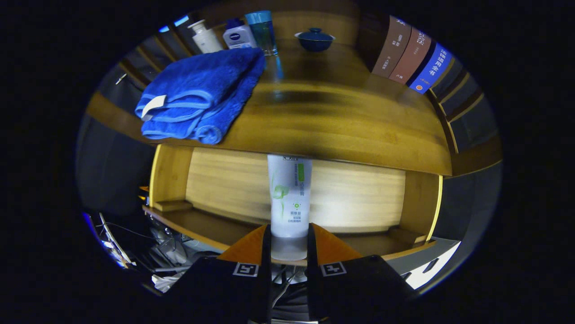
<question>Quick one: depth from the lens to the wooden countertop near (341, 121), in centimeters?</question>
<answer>16.0 cm.</answer>
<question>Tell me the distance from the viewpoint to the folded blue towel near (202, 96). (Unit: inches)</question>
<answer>The folded blue towel near (202, 96) sits about 4.5 in away.</answer>
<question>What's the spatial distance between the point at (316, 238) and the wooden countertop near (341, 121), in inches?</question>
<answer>Around 5.7 in.</answer>
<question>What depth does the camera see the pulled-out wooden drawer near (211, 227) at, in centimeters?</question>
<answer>The camera is 19.7 cm from the pulled-out wooden drawer near (211, 227).</answer>
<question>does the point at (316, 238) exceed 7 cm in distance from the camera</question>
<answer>yes</answer>
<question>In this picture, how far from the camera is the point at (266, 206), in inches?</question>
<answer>I'd estimate 10.0 in.</answer>
